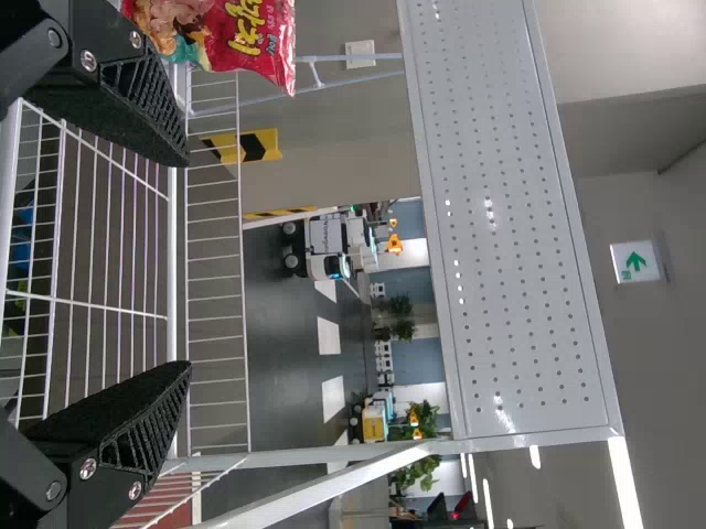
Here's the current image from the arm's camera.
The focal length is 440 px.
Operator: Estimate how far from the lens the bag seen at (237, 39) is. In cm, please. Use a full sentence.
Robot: From the viewpoint of this photo, the bag seen at (237, 39) is 56.9 cm away.
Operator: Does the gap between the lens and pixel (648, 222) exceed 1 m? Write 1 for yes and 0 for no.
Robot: 1
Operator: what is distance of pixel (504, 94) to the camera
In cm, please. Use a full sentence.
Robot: Along the camera's viewing axis, pixel (504, 94) is 58.9 cm out.
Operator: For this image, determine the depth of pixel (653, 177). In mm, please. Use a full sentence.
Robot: From the lens, pixel (653, 177) is about 2355 mm away.
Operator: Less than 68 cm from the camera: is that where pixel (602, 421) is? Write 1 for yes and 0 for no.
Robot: 1
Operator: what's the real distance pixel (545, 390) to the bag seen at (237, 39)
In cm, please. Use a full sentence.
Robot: The 3D distance between pixel (545, 390) and the bag seen at (237, 39) comes to 58.8 cm.
